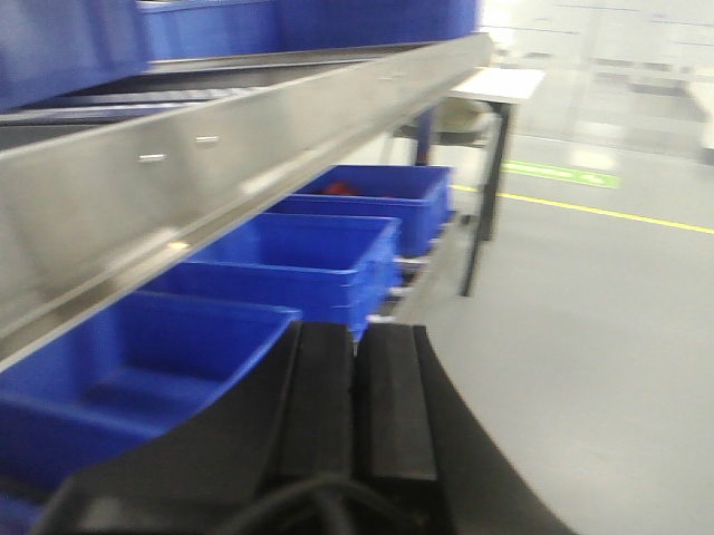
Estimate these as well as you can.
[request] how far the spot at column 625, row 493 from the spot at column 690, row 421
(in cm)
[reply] 38.3cm
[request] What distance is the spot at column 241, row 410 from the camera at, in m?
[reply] 0.086m
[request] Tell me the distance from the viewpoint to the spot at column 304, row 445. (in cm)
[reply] 8.1cm
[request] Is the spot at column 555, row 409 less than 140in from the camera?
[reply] Yes
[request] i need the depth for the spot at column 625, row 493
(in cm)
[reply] 133.7cm
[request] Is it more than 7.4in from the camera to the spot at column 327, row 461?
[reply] No
